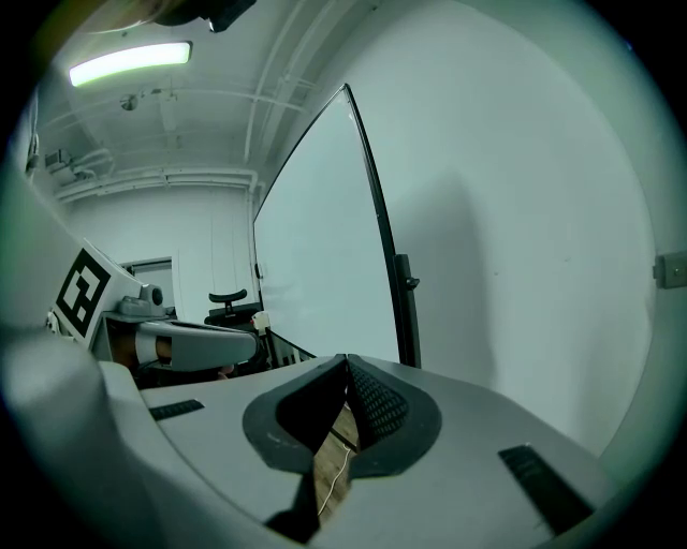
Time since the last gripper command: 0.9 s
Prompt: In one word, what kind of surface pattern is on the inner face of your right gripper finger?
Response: textured

Prompt: Straight-line distance, the point near 406,312 to the spot at 368,252?
Response: 150 mm

Prompt: What's the camera depth reading for the point near 406,312?
Response: 292 mm

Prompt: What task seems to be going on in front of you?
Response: no clear task; gripper is empty

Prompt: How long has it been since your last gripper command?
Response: 0.9 s

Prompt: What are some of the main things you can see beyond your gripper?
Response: whiteboard, ceiling light, pipes, chair, white walls

Prompt: how much further is the spot at 468,371 than the spot at 368,252 from the cam
Response: 130 mm

